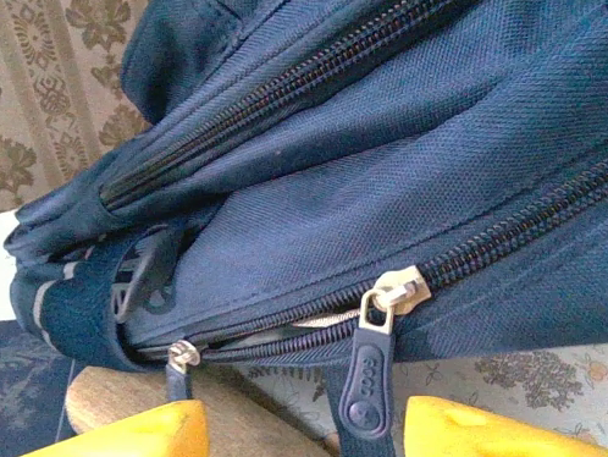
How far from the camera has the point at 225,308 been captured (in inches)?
5.61

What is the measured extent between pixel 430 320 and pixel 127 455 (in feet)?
0.237

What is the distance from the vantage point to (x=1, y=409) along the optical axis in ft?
0.896

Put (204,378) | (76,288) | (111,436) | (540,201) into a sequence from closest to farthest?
1. (111,436)
2. (540,201)
3. (76,288)
4. (204,378)

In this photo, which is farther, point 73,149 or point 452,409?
point 73,149

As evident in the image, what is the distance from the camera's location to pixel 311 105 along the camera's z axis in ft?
0.415

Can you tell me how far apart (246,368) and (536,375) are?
7.34 inches

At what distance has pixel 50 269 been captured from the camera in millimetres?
244

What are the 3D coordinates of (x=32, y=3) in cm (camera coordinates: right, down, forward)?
(-27.4, -22.7, 47.9)

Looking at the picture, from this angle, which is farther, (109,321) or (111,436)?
(109,321)

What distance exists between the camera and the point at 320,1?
115mm

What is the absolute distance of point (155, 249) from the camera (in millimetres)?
159

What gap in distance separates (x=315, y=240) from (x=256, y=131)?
3.9 cm

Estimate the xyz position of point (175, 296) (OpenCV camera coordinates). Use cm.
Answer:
(-4.3, 2.3, 15.9)

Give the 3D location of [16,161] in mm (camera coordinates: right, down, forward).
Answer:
(-326, -75, 535)

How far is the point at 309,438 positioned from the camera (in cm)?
25.0

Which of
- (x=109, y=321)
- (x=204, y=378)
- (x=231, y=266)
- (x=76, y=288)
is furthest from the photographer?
(x=204, y=378)

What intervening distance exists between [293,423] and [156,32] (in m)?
0.218

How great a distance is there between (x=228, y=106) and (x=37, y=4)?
468mm

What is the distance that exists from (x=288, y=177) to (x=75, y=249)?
150 millimetres

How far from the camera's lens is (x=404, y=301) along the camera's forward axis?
11.1 centimetres

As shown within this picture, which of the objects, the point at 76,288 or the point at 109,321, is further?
the point at 76,288

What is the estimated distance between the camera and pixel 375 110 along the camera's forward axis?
0.114 m
